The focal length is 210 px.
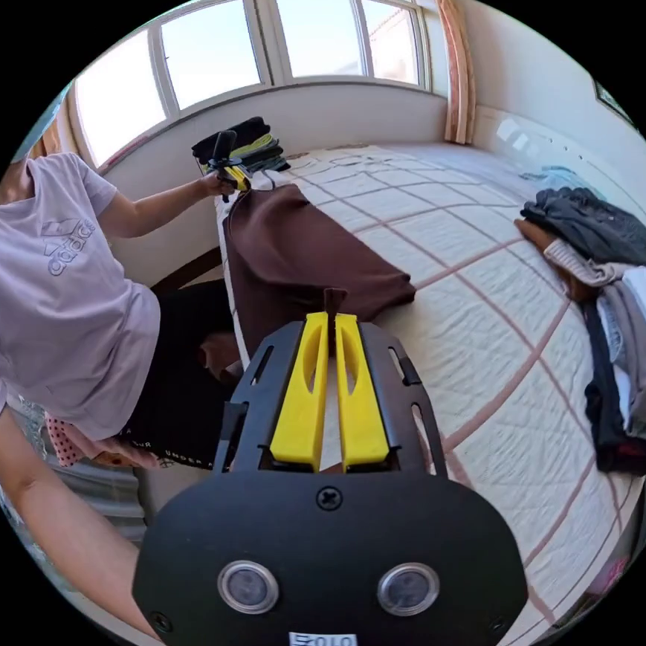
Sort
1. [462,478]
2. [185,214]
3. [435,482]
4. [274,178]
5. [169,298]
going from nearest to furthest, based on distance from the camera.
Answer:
[435,482], [462,478], [169,298], [274,178], [185,214]

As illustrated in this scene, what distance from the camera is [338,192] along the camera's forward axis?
0.56 metres

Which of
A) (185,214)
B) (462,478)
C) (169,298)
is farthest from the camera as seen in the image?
(185,214)

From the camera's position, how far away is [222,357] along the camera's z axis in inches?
25.15

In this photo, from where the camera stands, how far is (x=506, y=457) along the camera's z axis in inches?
5.14

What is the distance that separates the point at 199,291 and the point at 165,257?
1.17m

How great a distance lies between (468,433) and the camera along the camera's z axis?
0.520ft

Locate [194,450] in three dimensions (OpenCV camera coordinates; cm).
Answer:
(-25.9, 24.2, 31.9)

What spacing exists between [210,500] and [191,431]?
0.40m

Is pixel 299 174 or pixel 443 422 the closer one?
pixel 443 422

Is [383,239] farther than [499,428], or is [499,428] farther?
[383,239]

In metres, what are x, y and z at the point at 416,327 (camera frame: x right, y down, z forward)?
(0.117, 0.004, 0.244)

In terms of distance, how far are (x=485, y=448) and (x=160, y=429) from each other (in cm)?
51.5

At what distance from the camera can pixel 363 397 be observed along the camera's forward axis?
7.3cm

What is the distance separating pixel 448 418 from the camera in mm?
173

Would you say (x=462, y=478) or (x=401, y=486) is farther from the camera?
(x=462, y=478)

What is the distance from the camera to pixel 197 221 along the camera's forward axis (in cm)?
128.8

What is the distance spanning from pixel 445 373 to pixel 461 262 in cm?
22.6

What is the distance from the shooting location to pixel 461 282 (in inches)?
11.16

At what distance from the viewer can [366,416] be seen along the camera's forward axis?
67mm

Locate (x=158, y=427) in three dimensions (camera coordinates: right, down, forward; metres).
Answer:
(-0.327, 0.194, 0.302)

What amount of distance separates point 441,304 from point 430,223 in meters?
0.25

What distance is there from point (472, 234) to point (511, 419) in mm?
388
